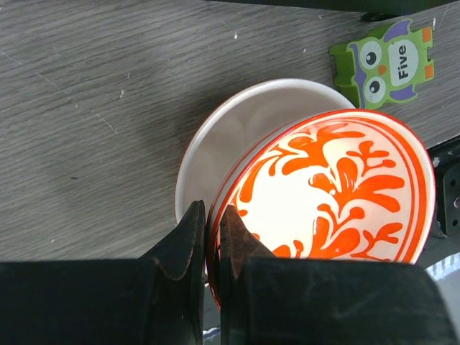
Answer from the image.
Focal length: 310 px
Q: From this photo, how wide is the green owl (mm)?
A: 68
